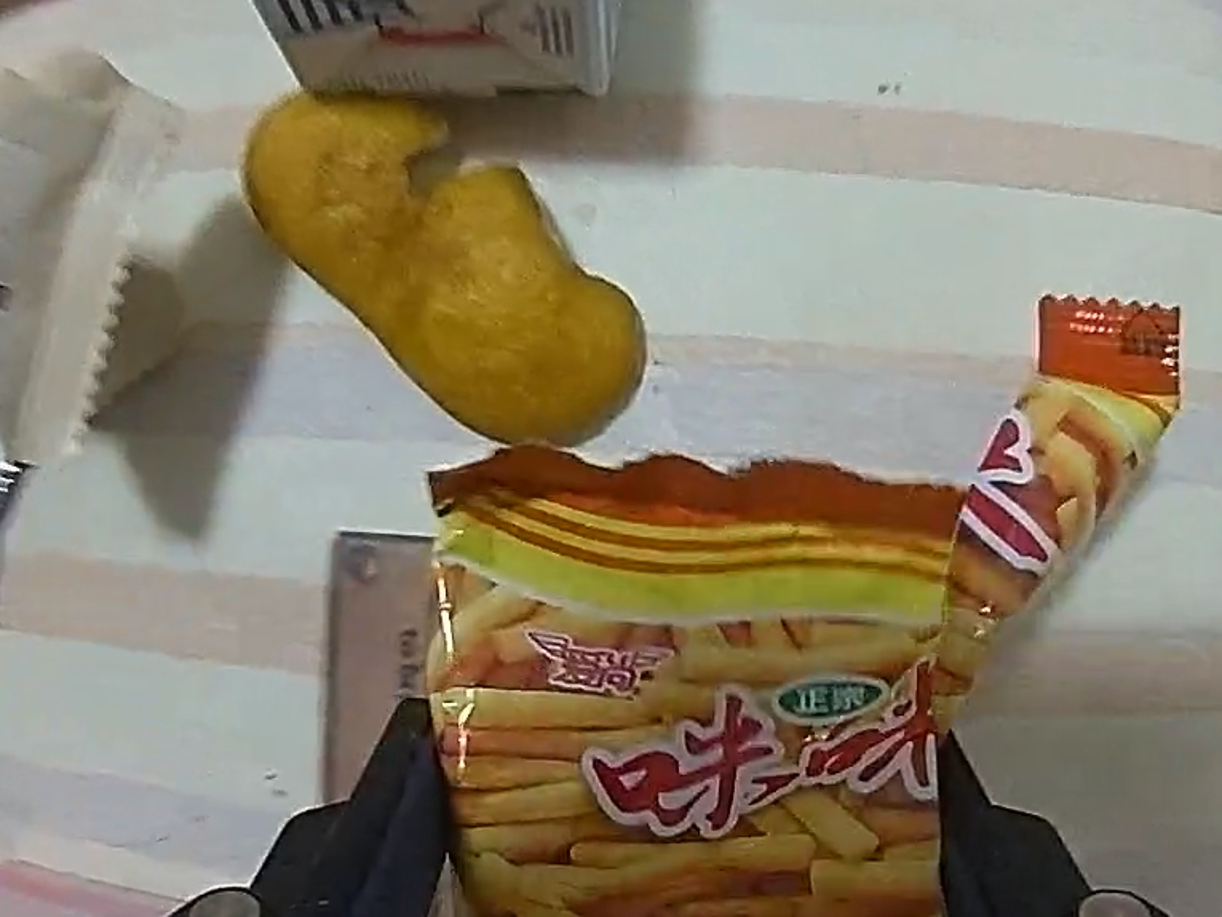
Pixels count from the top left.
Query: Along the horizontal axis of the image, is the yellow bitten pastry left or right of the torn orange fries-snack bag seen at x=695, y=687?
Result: Left
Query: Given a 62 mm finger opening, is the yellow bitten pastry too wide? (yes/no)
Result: No
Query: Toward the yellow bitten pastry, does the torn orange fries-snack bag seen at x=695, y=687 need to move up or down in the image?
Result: Up
